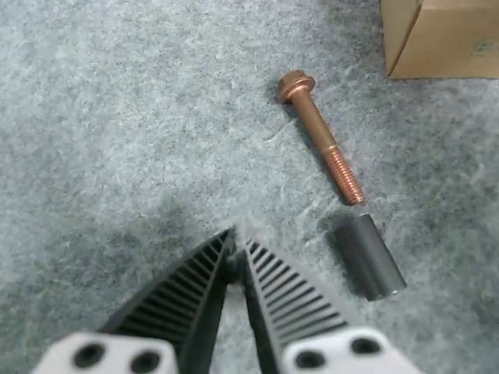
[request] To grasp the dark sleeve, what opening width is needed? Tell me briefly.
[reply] The dark sleeve: about 1.9 cm.
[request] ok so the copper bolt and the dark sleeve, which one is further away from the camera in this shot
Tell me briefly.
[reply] The copper bolt is more distant.
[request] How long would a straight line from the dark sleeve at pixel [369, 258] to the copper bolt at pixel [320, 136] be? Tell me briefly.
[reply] About 6.1 cm apart.
